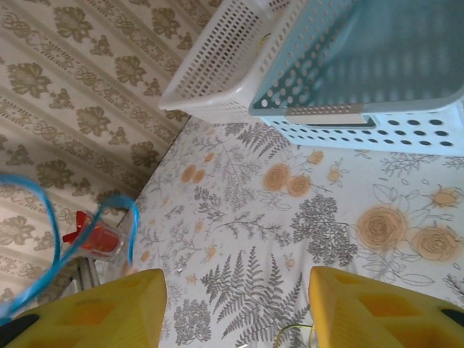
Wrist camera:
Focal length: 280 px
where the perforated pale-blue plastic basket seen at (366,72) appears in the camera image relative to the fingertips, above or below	above
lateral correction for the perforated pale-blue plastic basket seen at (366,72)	right
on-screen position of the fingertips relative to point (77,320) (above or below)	above
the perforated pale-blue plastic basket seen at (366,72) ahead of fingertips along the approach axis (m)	0.294
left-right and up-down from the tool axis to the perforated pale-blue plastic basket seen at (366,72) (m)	right 0.164; up 0.038
